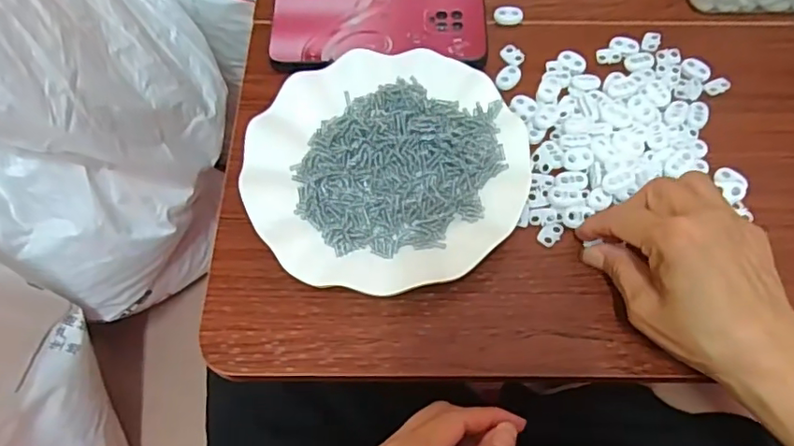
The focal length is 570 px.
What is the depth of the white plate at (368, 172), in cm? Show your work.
Edges: (239, 174), (531, 172)
Real span ≈ 19.7 cm
Apparent span = √((531 − 239)² + (174 − 172)²) = 292 px
Depth = focal length × real span ÷ apparent span = 570 × 19.7 ÷ 292 = 38.5 cm
